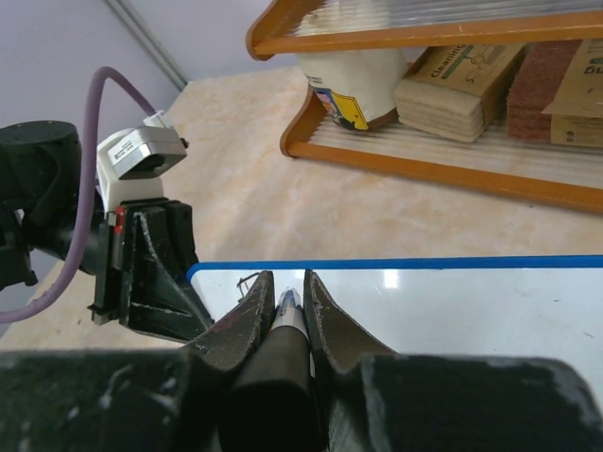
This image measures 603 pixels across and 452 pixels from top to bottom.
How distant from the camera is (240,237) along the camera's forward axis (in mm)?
505

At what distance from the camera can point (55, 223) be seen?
0.305 meters

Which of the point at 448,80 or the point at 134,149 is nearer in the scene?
the point at 134,149

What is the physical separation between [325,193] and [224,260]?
0.529 feet

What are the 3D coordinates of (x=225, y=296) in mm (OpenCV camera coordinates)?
(-57, 50, 278)

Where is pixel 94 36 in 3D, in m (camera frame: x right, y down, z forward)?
(-0.415, -0.387, 0.732)

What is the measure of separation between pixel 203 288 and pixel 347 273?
4.75 inches

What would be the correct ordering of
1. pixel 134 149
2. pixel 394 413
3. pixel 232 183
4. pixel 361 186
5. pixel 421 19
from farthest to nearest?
pixel 232 183
pixel 361 186
pixel 421 19
pixel 134 149
pixel 394 413

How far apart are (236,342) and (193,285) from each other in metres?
0.225

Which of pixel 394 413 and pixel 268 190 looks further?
pixel 268 190

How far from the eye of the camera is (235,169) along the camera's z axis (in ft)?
1.951

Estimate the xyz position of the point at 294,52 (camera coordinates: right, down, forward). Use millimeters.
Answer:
(-8, -195, 404)

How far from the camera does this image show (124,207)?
0.268 metres

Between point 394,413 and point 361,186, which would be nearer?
point 394,413

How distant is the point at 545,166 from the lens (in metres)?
0.352

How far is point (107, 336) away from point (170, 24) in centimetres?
62.1

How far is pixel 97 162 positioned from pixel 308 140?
32.5 centimetres

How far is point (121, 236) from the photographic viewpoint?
0.891 feet

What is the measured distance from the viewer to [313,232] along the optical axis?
1.492ft

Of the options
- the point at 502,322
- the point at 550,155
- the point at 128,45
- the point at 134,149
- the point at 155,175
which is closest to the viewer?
the point at 502,322

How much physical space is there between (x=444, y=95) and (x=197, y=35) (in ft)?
1.880

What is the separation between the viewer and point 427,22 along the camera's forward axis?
322 millimetres

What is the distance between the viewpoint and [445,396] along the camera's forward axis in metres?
0.034
